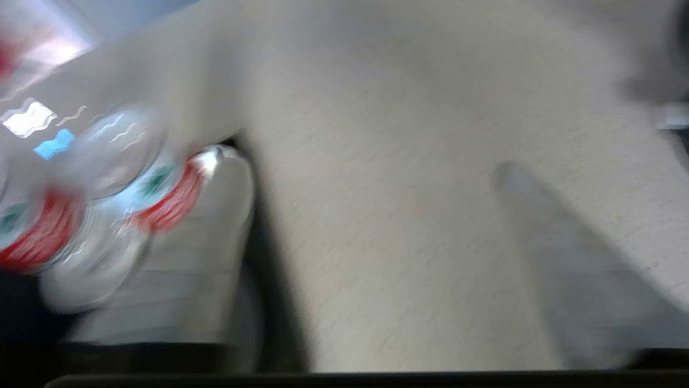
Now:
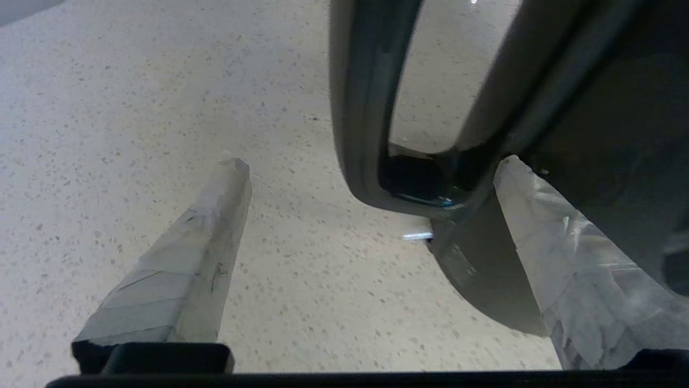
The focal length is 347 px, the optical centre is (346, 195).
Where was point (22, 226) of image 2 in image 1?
[371, 80]
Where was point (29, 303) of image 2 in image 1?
[380, 125]
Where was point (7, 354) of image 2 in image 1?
[371, 150]
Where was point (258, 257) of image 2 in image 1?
[544, 124]
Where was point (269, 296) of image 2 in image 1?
[553, 151]
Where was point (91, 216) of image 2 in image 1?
[417, 80]
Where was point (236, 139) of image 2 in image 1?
[528, 40]
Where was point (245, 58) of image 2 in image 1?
out of view
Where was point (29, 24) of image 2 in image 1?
out of view
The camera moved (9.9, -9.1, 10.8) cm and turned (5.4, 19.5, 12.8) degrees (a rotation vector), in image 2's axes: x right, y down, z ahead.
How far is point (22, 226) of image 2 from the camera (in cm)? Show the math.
Same point in image 1: (371, 80)
Lens distortion: small
Without the rotation = (371, 80) rotated by (-5.4, -19.5, -12.8) degrees = (229, 122)
Parallax in x = 229 - 22 = 207 px
Pixels from centre = 229 - 346 = -117 px
Depth = (focal length * move right - pixels from centre * move ahead) / parallax = (347 * 9.9 - (-117) * 10.8) / 207 = (3435.3 - (-1263.6)) / 207 = 4698.9 / 207 = 22.7 cm
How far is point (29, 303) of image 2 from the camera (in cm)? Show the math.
Same point in image 1: (380, 125)
Lens distortion: small
Without the rotation = (380, 125) rotated by (-5.4, -19.5, -12.8) degrees = (248, 164)
Parallax in x = 248 - 29 = 219 px
Pixels from centre = 248 - 346 = -98 px
Depth = (focal length * move right - pixels from centre * move ahead) / parallax = (347 * 9.9 - (-98) * 10.8) / 219 = (3435.3 - (-1058.4)) / 219 = 4493.7 / 219 = 20.5 cm
